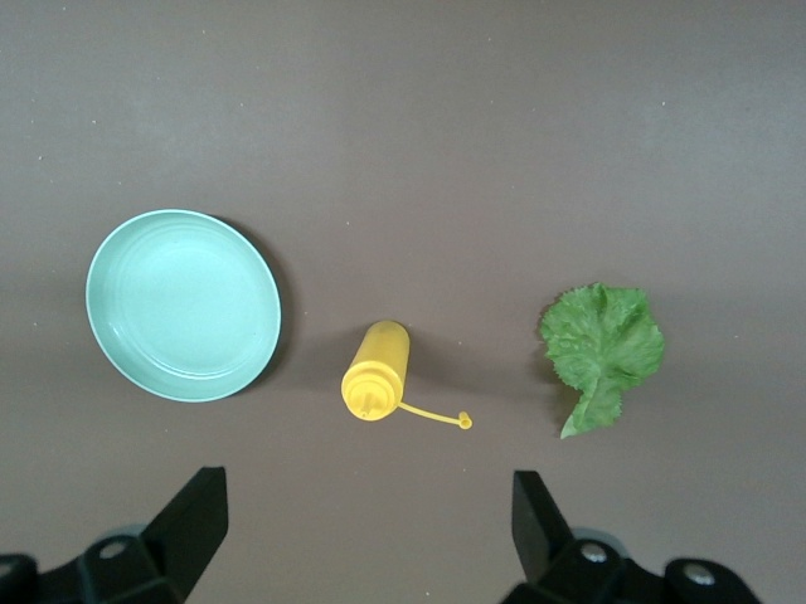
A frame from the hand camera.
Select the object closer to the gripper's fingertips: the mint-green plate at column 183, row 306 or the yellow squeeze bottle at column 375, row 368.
The yellow squeeze bottle

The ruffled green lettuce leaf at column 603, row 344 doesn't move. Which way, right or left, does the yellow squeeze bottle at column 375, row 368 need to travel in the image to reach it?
Right

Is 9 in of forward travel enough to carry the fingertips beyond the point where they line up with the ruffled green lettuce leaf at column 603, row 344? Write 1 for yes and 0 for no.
0

